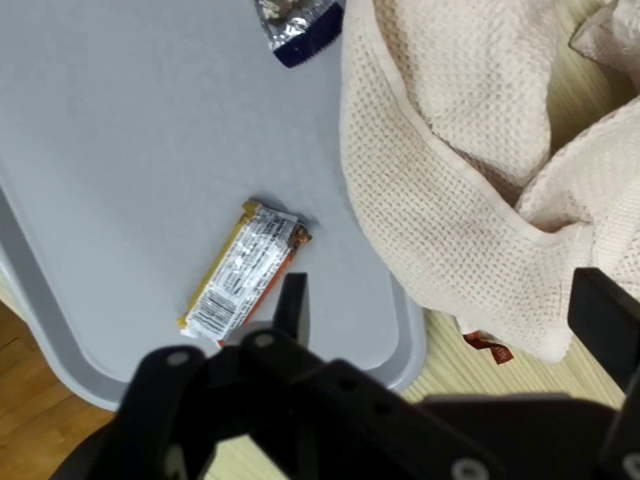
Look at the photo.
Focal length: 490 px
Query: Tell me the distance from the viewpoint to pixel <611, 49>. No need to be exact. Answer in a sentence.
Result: The estimated depth of pixel <611, 49> from the camera is 25 cm.
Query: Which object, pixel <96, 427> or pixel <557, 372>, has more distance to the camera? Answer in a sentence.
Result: Of pixel <96, 427> and pixel <557, 372>, the more distant from the viewpoint is pixel <96, 427>.
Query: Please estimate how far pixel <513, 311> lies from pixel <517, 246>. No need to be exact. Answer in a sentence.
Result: Measured point to point, pixel <513, 311> and pixel <517, 246> are 4 cm apart.
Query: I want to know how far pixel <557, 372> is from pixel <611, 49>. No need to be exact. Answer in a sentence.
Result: From pixel <557, 372> to pixel <611, 49> it is 22 cm.
